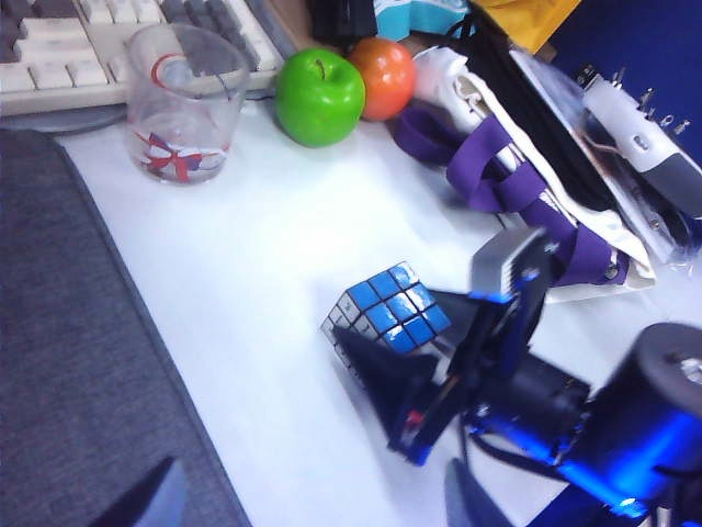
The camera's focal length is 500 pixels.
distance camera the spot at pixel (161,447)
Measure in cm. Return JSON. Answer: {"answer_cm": 26.9}
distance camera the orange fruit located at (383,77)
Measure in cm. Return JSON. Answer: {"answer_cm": 47.0}
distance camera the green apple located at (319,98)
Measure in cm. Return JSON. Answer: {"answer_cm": 42.0}
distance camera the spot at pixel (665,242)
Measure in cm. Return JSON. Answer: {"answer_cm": 55.0}
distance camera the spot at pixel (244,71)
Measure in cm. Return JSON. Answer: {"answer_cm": 36.3}
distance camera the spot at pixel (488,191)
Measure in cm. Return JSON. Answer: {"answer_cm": 47.7}
